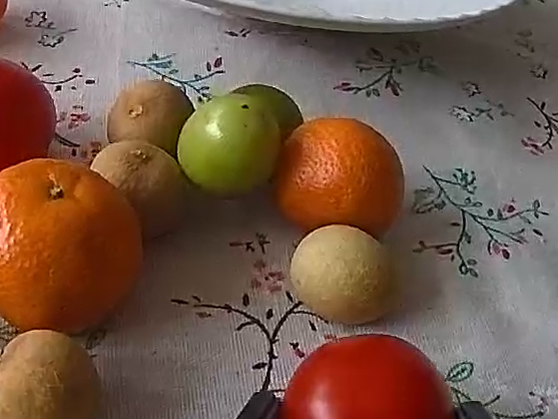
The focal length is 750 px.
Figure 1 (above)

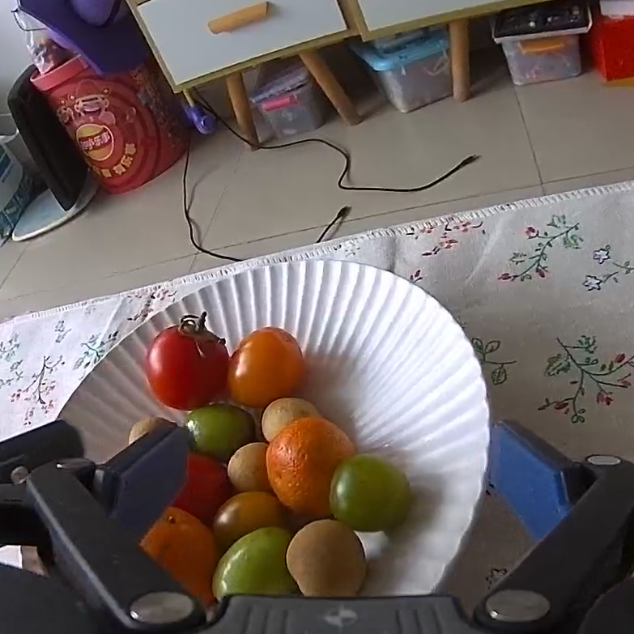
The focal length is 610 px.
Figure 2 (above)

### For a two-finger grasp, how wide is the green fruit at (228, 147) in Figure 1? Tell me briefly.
My estimate is 2.6 centimeters.

